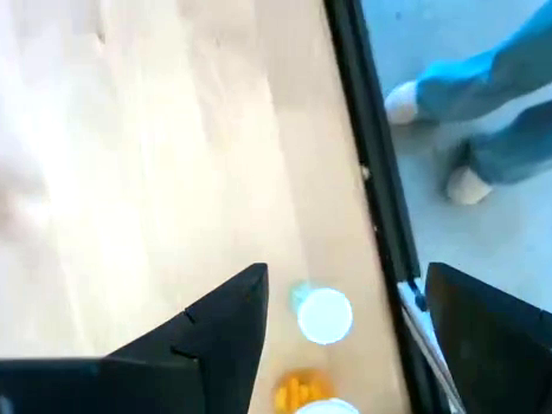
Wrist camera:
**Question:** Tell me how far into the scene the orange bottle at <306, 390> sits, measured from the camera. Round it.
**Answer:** 23 centimetres

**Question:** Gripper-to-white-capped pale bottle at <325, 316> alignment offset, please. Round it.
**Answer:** 0 centimetres left, 5 centimetres down

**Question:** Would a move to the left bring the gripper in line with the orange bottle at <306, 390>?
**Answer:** Yes

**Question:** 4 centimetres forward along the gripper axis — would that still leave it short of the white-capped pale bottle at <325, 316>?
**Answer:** Yes

